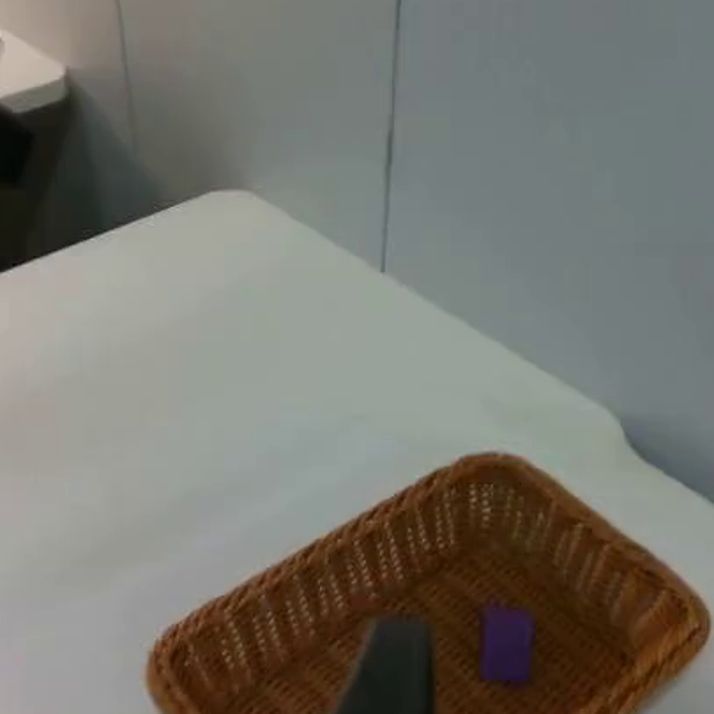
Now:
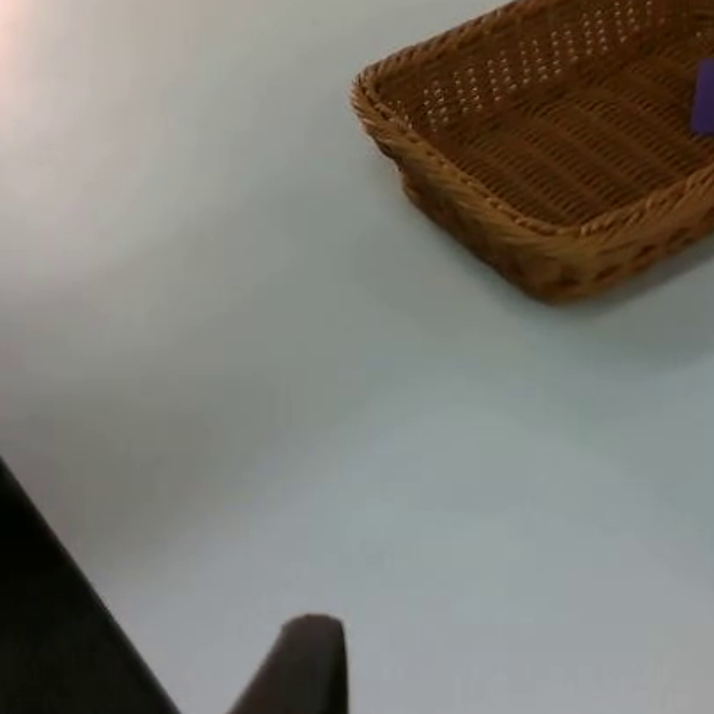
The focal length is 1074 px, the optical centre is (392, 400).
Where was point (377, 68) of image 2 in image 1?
[175, 634]
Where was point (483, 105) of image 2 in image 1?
[282, 640]
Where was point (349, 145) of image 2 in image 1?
[144, 675]
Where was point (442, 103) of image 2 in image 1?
[241, 650]
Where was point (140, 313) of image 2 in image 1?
out of view
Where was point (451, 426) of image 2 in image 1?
out of view
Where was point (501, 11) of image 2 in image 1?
[300, 557]
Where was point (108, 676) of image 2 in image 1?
out of view
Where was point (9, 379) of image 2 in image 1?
out of view
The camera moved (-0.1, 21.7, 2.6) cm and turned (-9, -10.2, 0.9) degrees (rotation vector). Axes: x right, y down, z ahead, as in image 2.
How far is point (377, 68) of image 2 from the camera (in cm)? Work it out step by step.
Same point in image 1: (175, 634)
Lens distortion: small
With the camera's turn undone = (175, 634) rotated by (9, 10.2, -0.9) degrees = (374, 460)
Shift in y = 460 − 68 = 392 px
Pixels from centre = 460 − 400 = 60 px
Depth = (focal length × move down − pixels from centre × move ahead) / shift = (1074 × 21.7 − 60 × 2.6) / 392 = (23305.8 − 156) / 392 = 23149.8 / 392 = 59.1 cm
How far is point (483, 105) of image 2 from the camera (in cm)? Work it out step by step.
Same point in image 1: (282, 640)
Lens distortion: small
With the camera's turn undone = (282, 640) rotated by (9, 10.2, -0.9) degrees = (477, 467)
Shift in y = 467 − 105 = 362 px
Pixels from centre = 467 − 400 = 67 px
Depth = (focal length × move down − pixels from centre × move ahead) / shift = (1074 × 21.7 − 67 × 2.6) / 362 = (23305.8 − 174.2) / 362 = 23131.6 / 362 = 63.9 cm
